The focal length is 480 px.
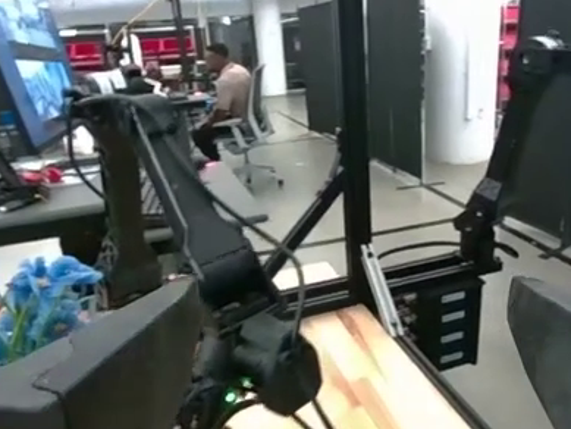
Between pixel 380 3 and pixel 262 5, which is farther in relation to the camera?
pixel 262 5

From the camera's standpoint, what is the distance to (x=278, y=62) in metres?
5.168

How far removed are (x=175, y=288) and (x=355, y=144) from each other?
2.067 ft

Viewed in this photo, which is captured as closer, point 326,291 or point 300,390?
point 300,390

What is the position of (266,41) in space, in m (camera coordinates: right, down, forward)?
(-0.197, -1.842, 5.083)

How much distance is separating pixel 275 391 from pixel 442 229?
2.873 m

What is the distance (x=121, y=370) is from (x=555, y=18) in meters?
3.061

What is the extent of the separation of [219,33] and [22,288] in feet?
16.574

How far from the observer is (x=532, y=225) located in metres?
3.158

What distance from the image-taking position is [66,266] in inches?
12.83

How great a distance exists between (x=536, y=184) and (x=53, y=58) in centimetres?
290.9

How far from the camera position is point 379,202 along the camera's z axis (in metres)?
3.654

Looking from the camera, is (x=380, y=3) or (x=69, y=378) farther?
(x=380, y=3)

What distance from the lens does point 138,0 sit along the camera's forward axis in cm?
462.5

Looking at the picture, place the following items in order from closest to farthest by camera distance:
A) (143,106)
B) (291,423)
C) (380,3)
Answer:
(143,106), (291,423), (380,3)

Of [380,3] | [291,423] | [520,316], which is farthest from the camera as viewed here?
[380,3]

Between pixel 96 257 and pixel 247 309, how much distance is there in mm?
642

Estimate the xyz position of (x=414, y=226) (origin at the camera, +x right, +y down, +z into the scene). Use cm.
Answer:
(85.7, 8.2, 310.3)

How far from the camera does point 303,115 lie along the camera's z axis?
5.547 meters

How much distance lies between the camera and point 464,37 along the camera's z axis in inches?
148.06

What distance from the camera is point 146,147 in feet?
1.560

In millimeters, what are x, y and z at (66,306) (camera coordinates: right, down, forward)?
(-148, 62, 330)

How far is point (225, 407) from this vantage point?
1.419ft
